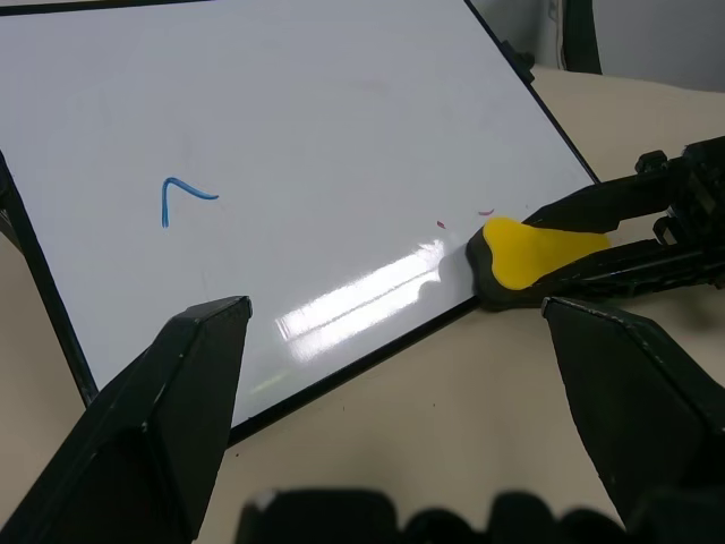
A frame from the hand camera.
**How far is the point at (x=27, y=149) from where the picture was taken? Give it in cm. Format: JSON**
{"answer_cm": 16.9}

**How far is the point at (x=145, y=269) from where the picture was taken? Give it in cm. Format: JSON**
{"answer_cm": 16.7}

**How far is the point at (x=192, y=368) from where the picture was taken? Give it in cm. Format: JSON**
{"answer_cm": 7.0}

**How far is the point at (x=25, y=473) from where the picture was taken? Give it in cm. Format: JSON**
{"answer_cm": 14.9}

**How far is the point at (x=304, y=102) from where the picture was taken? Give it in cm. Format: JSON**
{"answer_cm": 22.1}

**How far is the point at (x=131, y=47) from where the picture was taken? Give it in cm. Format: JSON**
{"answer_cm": 20.2}

